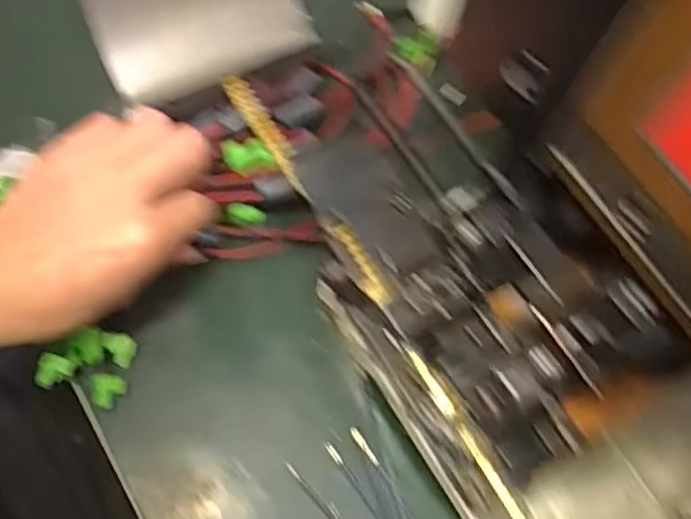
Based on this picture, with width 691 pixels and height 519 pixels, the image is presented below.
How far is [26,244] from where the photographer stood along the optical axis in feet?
1.019

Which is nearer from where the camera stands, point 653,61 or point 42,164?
point 653,61

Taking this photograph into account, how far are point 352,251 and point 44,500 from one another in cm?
35.5

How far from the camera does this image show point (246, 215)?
43.3cm

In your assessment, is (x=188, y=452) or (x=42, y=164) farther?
(x=188, y=452)

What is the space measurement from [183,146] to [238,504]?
0.202m

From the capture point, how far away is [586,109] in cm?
16.1

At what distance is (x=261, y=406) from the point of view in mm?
396

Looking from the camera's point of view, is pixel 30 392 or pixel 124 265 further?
pixel 30 392

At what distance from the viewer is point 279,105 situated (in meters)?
0.449

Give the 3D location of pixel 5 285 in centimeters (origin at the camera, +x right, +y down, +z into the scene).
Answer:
(-16.3, 1.2, 30.4)

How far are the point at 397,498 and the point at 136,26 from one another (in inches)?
12.02

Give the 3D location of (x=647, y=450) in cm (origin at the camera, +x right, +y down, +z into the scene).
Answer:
(15.4, 10.0, 37.1)

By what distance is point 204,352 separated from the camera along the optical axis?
40.4 cm

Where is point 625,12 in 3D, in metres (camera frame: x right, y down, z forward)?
(0.052, -0.046, 0.142)

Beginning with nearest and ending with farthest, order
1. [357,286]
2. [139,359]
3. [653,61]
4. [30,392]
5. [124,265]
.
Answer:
[653,61] < [124,265] < [357,286] < [139,359] < [30,392]

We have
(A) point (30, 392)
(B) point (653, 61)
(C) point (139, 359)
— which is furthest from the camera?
(A) point (30, 392)

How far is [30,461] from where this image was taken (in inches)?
20.47

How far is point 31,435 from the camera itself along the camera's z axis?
0.529 meters

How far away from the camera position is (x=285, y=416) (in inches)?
15.54

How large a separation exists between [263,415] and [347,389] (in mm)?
53

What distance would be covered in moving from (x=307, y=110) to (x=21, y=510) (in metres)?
0.383

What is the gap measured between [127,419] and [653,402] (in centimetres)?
28.7
